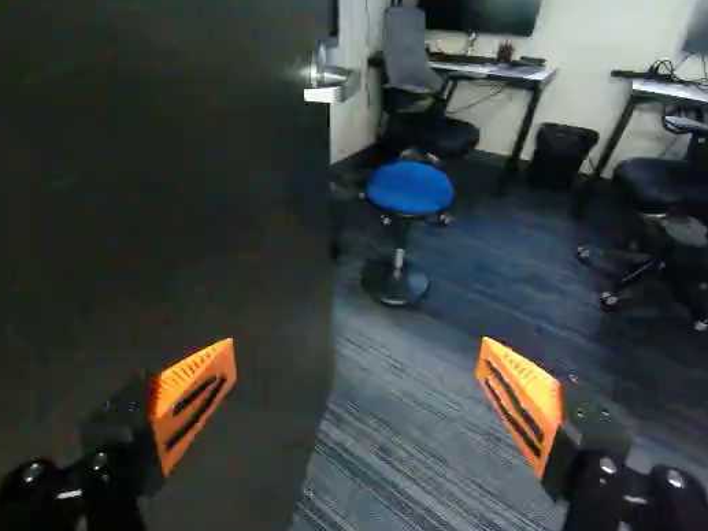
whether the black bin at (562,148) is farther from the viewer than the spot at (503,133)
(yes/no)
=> no
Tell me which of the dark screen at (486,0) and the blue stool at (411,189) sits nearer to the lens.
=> the blue stool
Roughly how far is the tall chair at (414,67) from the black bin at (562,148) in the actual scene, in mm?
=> 1243 mm
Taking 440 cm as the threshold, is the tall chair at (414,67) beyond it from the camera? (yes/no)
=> no
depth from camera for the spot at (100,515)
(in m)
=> 0.086 m
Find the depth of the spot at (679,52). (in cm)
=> 190.8 cm
